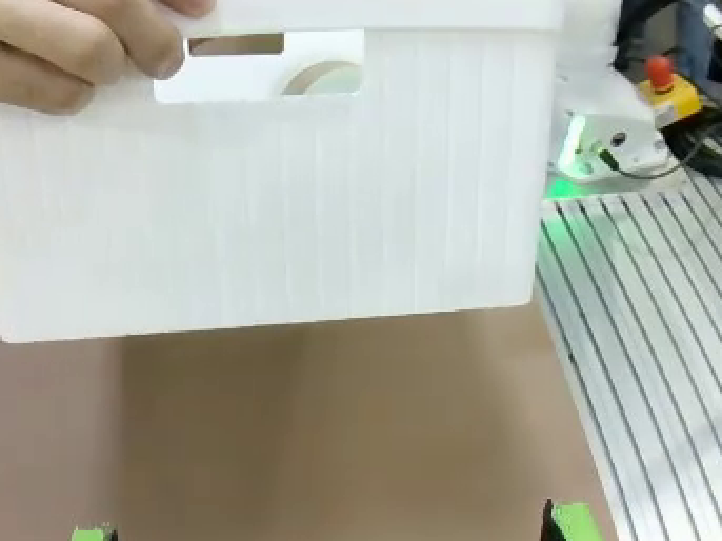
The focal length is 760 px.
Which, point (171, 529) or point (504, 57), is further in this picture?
point (171, 529)

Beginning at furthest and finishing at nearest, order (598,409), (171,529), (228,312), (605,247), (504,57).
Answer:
(605,247)
(598,409)
(171,529)
(228,312)
(504,57)

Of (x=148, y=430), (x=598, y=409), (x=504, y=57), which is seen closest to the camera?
(x=504, y=57)

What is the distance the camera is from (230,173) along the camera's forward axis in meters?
0.27

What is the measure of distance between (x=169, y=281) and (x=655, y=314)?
65.5 cm

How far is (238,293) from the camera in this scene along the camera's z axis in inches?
11.71

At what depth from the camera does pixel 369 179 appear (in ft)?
0.93

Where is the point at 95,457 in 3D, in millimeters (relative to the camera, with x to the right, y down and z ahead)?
(-190, 136, 516)

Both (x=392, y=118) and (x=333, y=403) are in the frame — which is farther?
(x=333, y=403)

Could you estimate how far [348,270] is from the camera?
302 mm

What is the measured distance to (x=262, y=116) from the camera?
0.862ft

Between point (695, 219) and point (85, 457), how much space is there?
0.78 metres

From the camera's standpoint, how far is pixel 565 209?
3.036 feet

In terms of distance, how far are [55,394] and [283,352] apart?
0.18 meters

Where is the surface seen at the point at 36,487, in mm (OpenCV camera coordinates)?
(-230, 156, 497)

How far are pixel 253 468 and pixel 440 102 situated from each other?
0.33 metres

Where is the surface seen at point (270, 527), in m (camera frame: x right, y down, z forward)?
(-0.057, 0.169, 0.480)

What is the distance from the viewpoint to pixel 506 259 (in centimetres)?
31.5

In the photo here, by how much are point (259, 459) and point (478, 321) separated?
21.2cm

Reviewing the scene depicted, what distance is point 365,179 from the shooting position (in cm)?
28.4

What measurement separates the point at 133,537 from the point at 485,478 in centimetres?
24.3

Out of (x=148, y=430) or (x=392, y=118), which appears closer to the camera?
(x=392, y=118)

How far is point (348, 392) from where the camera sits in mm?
562
